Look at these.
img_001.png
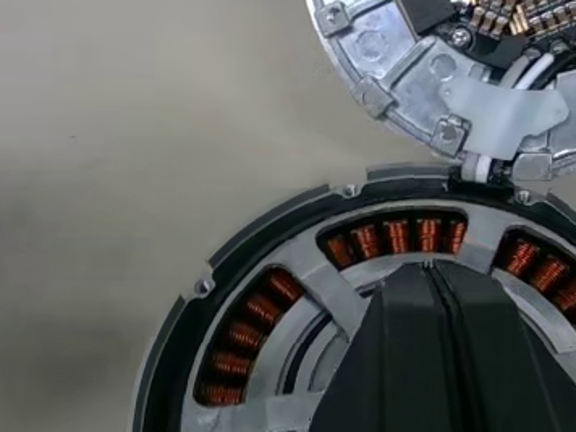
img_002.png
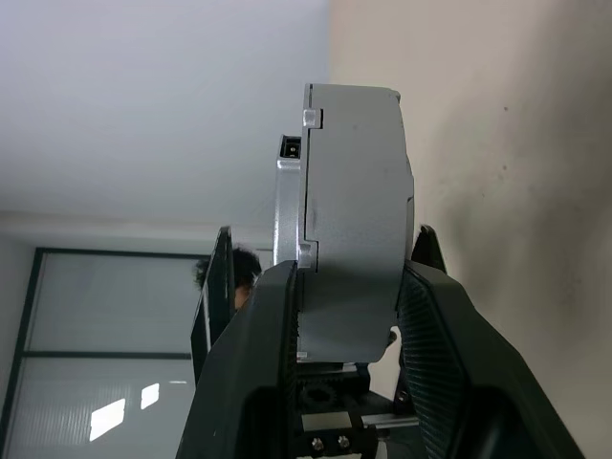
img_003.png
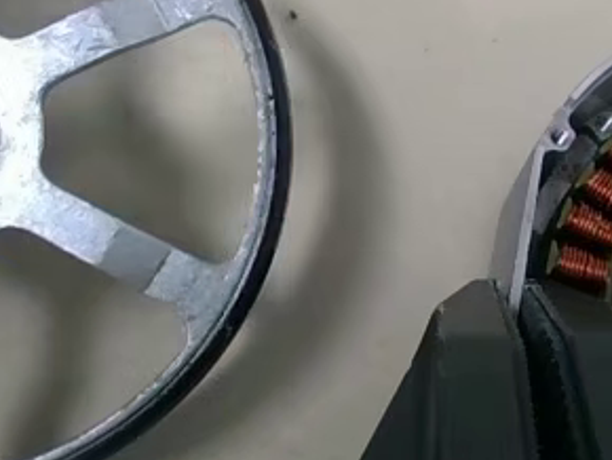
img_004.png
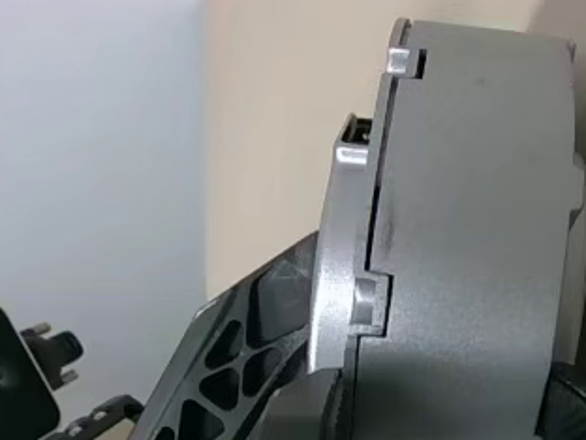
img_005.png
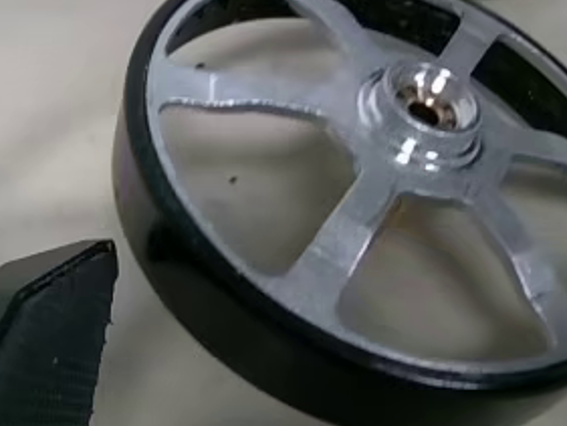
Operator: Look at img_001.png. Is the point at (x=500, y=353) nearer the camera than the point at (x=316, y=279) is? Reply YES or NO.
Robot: YES
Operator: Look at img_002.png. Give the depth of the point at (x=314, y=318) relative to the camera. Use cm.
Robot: The depth is 10.1 cm.
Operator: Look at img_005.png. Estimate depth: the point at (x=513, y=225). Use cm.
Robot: That's 10.6 cm.
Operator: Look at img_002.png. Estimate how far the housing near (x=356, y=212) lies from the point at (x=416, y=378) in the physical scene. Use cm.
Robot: ~4.0 cm
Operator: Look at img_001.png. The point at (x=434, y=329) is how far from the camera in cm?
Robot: Maybe 7.2 cm.
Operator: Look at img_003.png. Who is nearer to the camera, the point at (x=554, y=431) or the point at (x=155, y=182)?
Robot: The point at (x=554, y=431) is nearer.
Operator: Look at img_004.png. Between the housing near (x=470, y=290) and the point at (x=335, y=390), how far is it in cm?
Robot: Straight line: 2.1 cm.
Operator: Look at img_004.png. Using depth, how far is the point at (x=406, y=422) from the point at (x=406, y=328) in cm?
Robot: Roughly 1.3 cm in a straight line.
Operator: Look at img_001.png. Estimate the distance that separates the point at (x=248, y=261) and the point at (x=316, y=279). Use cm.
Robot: Estimated: 1.3 cm.
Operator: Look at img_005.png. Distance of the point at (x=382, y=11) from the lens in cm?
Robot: I'd estimate 13.8 cm.
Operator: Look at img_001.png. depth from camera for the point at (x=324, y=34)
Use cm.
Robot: Somewhere near 11.8 cm.
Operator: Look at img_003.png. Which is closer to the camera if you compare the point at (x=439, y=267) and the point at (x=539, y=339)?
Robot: The point at (x=539, y=339).
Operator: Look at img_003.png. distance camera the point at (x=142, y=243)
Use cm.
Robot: Around 9.9 cm.
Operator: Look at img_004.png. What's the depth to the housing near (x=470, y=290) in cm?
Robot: It's 8.9 cm away.
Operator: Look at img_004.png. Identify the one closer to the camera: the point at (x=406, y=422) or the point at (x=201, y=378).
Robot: The point at (x=406, y=422) is nearer the lens.
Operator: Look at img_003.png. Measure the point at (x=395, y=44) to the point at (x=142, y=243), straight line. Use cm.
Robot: Close to 5.7 cm.
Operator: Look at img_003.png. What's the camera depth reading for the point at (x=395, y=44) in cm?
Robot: Roughly 13.3 cm from the viewpoint.
